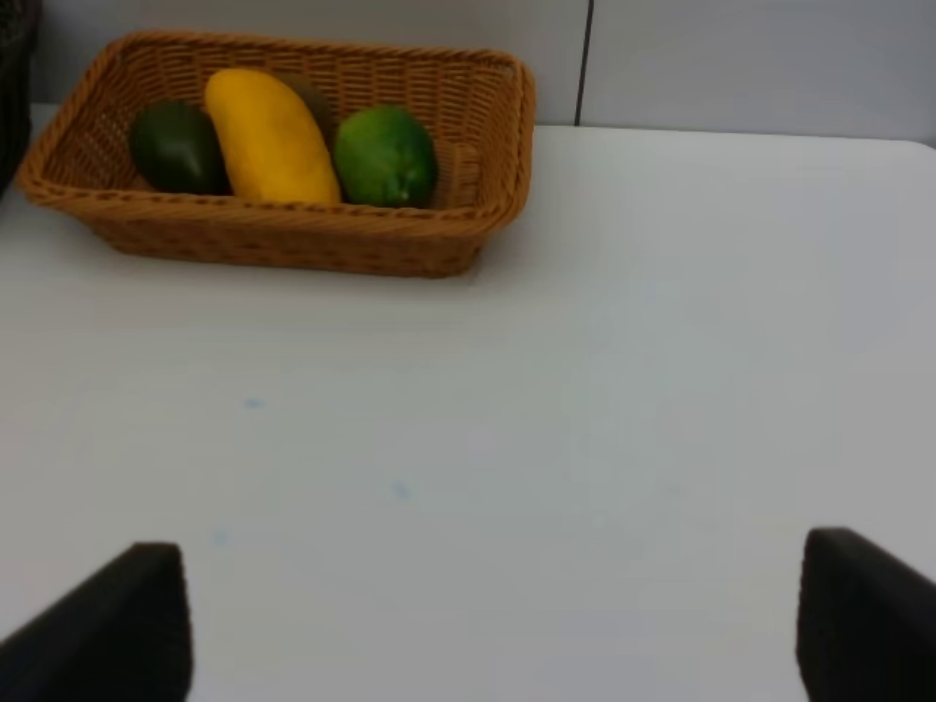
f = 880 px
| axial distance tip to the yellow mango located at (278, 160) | 422 mm |
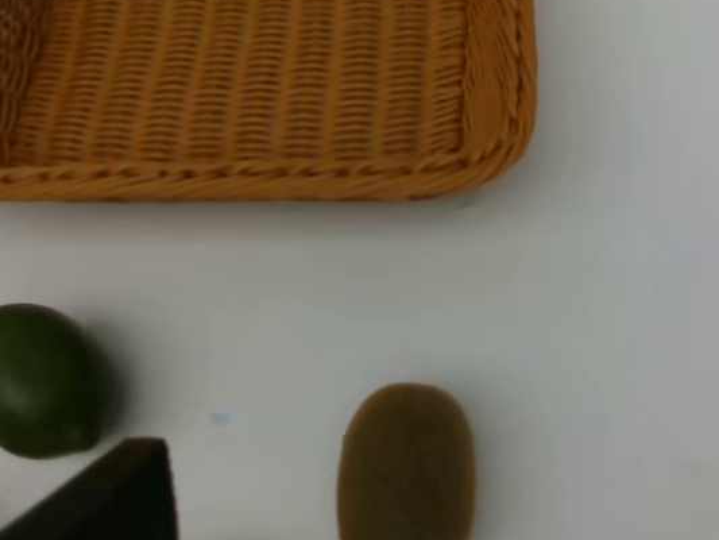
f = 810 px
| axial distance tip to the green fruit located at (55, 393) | 186 mm |
